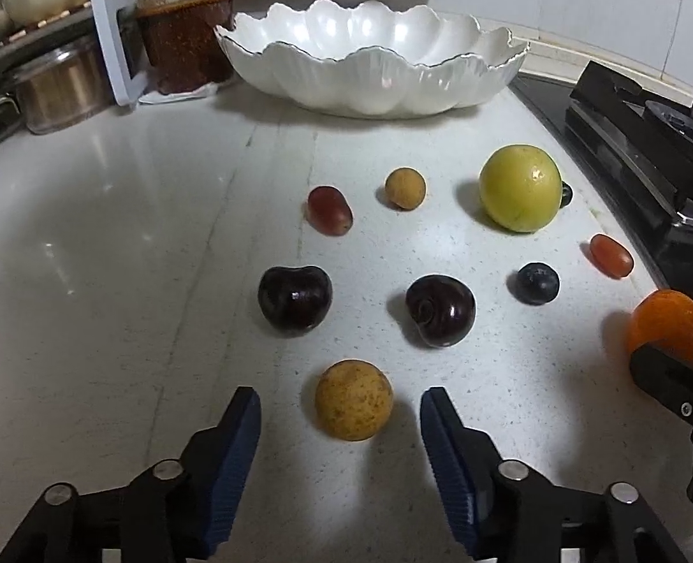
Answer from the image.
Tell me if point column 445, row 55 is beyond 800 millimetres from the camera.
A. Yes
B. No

B

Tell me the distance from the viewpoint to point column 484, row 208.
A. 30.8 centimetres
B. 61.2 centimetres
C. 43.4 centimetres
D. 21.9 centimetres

D

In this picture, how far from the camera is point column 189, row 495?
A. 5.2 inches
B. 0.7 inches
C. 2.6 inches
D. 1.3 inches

C

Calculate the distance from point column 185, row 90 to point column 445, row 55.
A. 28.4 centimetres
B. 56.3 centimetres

A

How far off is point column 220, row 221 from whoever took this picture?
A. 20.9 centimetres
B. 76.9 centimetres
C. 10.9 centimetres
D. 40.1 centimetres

A

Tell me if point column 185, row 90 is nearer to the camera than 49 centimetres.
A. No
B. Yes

B

